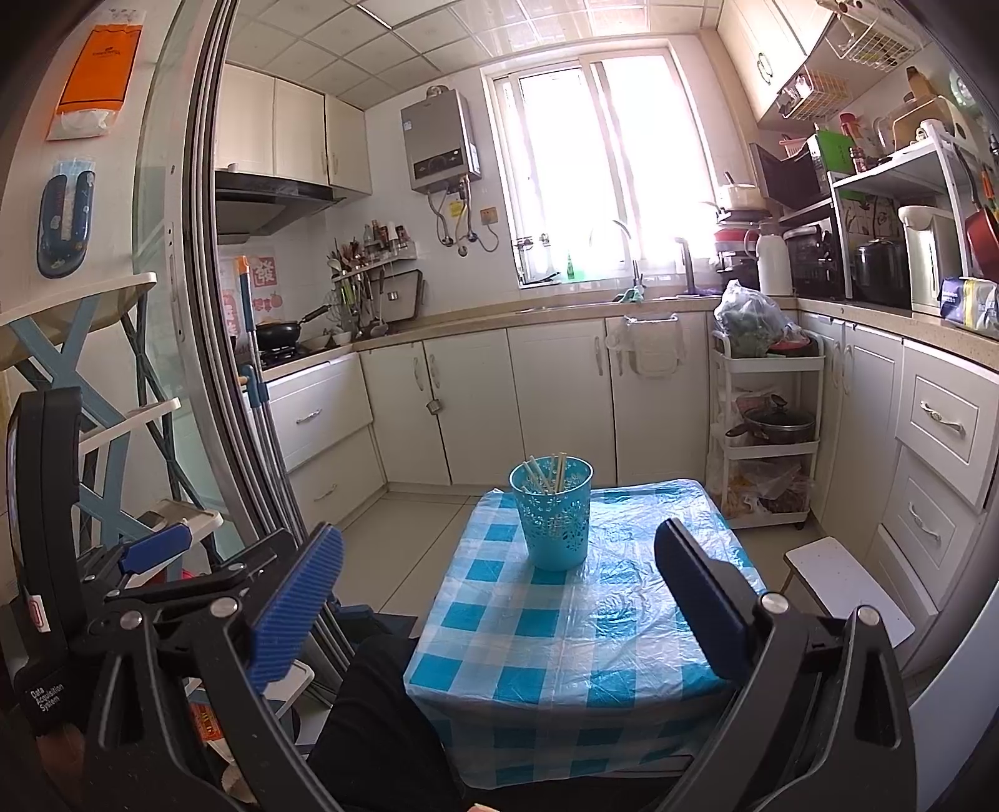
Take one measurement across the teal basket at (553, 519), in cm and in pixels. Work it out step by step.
True size: about 10.7 cm
Edges: (520, 520), (589, 511)
Size in pixels = sqrt((589 - 520)^2 + (520 - 511)^2) = 70 px
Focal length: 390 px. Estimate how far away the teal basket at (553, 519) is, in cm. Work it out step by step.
Depth = focal length * true size / size in pixels = 390 * 10.7 / 70 = 59.6 cm
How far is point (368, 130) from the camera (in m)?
1.794
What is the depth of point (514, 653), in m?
0.434
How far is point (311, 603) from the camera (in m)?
0.085
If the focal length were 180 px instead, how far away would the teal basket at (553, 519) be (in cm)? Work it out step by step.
Depth = focal length * true size / size in pixels = 180 * 10.7 / 70 = 27.5 cm
